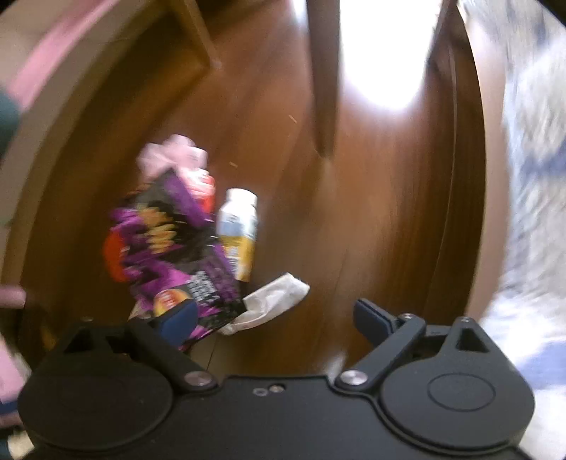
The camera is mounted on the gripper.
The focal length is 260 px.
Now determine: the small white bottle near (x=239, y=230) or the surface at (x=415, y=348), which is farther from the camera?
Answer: The small white bottle near (x=239, y=230).
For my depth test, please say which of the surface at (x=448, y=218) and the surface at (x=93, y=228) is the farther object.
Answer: The surface at (x=93, y=228).
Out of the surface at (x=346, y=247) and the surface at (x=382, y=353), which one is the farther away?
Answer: The surface at (x=346, y=247).
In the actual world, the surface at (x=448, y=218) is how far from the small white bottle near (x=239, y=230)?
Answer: 347 millimetres.
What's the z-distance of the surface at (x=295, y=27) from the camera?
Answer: 508 millimetres.
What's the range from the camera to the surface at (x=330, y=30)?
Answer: 160 millimetres.
